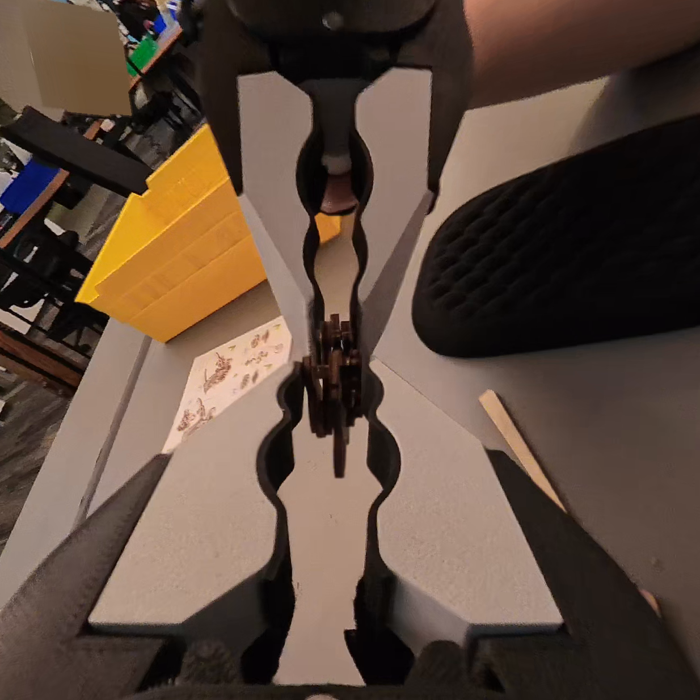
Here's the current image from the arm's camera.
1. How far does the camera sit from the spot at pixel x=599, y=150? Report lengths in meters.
0.278m
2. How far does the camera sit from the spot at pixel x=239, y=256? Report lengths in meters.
0.456m
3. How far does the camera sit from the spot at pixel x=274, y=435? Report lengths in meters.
0.098m
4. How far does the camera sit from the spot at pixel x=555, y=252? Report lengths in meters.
0.251m
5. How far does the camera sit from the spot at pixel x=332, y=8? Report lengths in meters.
0.165m
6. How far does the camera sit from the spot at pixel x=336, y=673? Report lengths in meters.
0.200m
